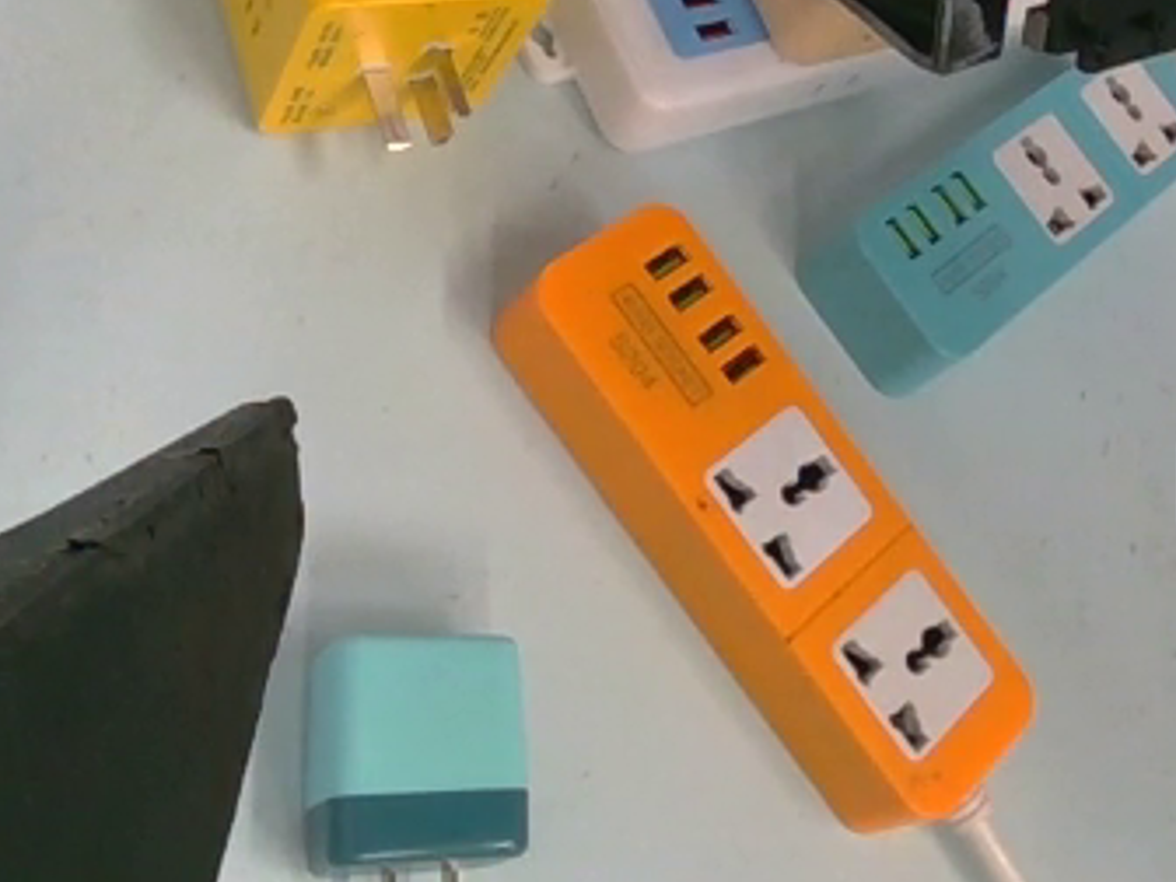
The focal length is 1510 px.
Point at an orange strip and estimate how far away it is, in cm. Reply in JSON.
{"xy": [764, 505], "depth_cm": 35.5}
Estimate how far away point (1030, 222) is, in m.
0.435
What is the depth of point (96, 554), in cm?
10.3
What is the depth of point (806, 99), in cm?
44.0
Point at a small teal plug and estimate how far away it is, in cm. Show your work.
Position in the image: (414, 757)
Opposite edges: (302, 789), (526, 789)
Apparent size = 526 − 302 = 224 px
True size ≈ 4.4 cm
Distance = focal length × true size ÷ apparent size = 1510 × 4.4 ÷ 224 = 29.7 cm
